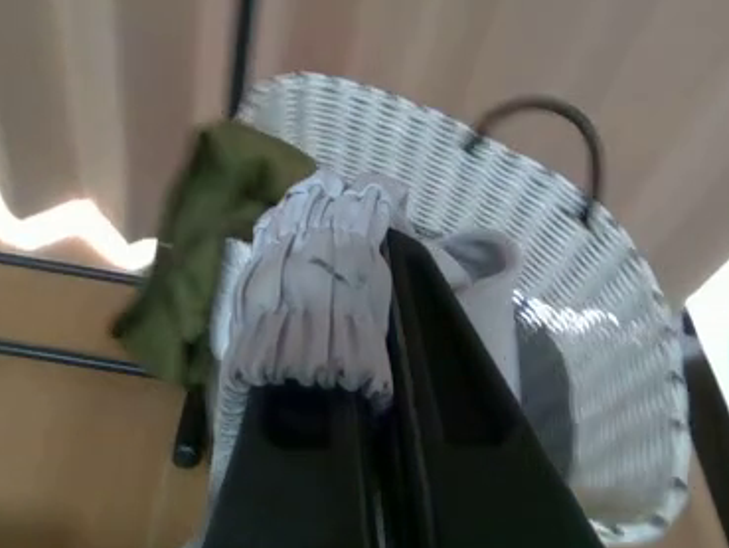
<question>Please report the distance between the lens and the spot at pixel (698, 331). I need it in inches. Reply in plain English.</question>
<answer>In this image, the depth of the spot at pixel (698, 331) is roughly 45.1 inches.</answer>
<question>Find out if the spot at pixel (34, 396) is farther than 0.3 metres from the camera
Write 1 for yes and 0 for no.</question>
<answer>1</answer>
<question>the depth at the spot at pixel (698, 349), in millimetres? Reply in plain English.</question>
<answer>The distance from the camera to the spot at pixel (698, 349) is 1140 millimetres.</answer>
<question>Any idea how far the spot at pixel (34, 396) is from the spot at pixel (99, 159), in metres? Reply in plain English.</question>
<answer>Straight-line distance, the spot at pixel (34, 396) to the spot at pixel (99, 159): 0.376 metres.</answer>
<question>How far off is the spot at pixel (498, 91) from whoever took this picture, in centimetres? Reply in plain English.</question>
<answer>The camera is separated from the spot at pixel (498, 91) by 94.0 centimetres.</answer>
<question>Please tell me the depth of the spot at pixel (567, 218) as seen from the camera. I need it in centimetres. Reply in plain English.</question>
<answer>The depth of the spot at pixel (567, 218) is 65.2 centimetres.</answer>
